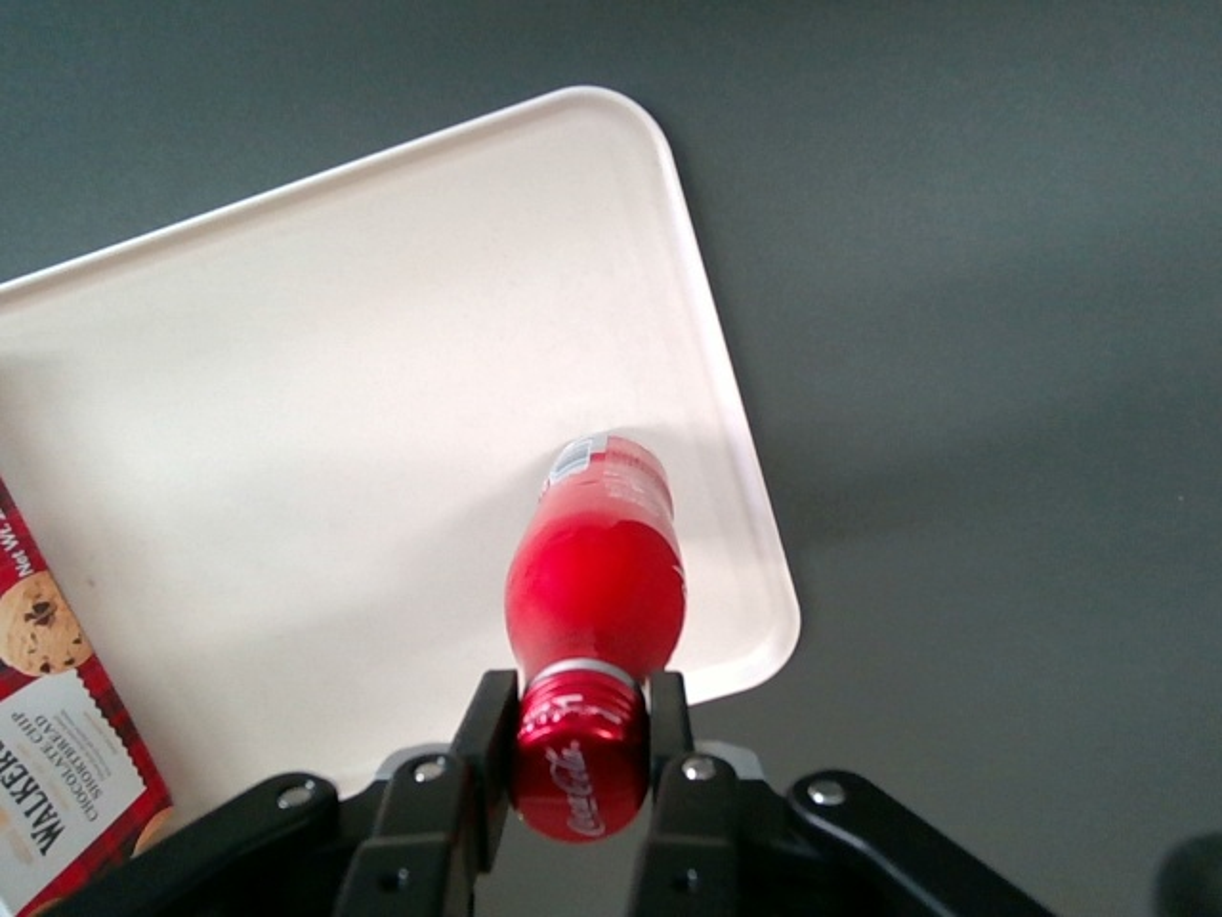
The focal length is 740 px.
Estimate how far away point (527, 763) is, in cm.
12.6
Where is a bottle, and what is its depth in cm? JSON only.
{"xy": [596, 572], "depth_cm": 16.7}
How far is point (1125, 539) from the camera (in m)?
0.326
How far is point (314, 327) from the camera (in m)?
0.307
